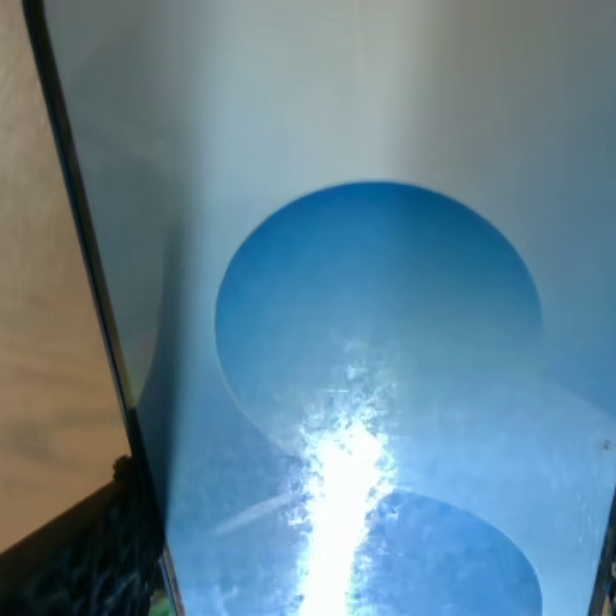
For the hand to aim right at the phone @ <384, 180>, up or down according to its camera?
Up
